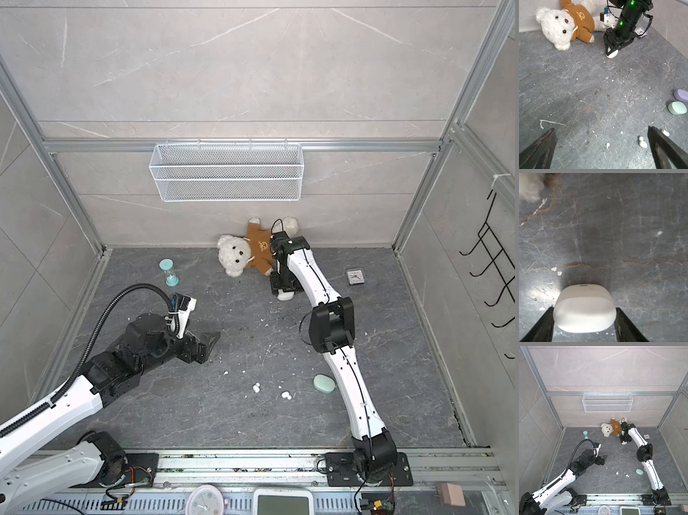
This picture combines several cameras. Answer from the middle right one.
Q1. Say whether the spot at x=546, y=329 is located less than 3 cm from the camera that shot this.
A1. No

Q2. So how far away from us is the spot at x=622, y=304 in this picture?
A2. Roughly 12.3 cm

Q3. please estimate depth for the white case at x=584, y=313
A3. Roughly 8.1 cm

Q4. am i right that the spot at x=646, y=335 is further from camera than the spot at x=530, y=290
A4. Yes

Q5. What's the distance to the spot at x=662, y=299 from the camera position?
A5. Roughly 13.2 cm

